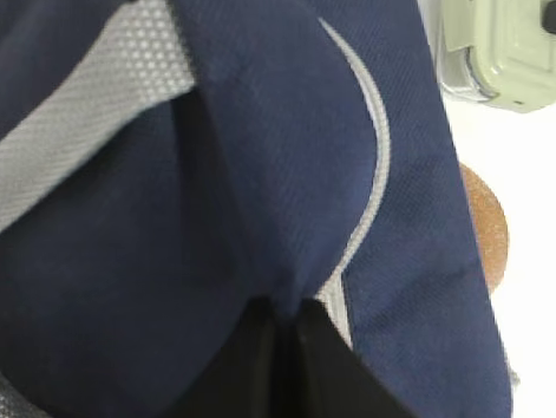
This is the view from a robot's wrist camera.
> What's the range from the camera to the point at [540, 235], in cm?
52.3 cm
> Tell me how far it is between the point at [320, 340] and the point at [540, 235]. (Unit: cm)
48.3 cm
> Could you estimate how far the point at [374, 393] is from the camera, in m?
0.082 m
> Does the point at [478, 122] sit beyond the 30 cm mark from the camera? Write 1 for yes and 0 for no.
1
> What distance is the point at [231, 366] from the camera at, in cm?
8.8 cm
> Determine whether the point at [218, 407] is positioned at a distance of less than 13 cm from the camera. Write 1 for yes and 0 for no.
1
